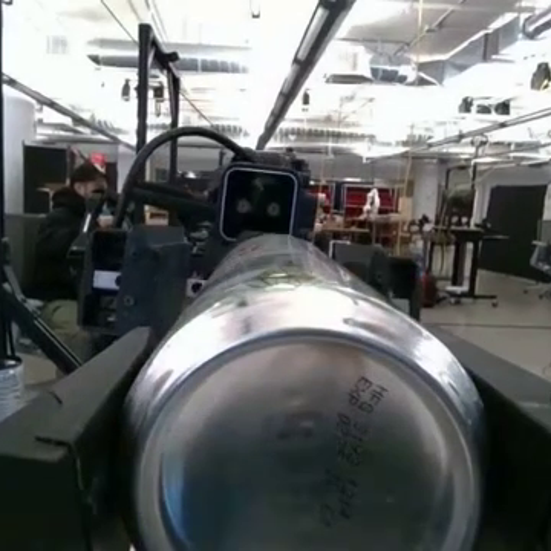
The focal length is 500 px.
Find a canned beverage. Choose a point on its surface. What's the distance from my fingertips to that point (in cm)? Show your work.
Where the fingertips would meet: pixel (285, 356), depth ≈ 10.9 cm
Canned beverage: pixel (305, 415), depth ≈ 6.9 cm
Ahead = object depth − fingertip depth = 6.9 − 10.9 = -4.0 cm
Right of the fingertips ≈ -0.1 cm
Down from the fingertips ≈ 0.1 cm
Distance = √(ahead² + right² + down²) = √((-4.0)² + (-0.1)² + 0.1²) = 4.0 cm
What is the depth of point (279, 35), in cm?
506.0
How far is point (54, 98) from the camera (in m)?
4.910
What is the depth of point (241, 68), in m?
5.349
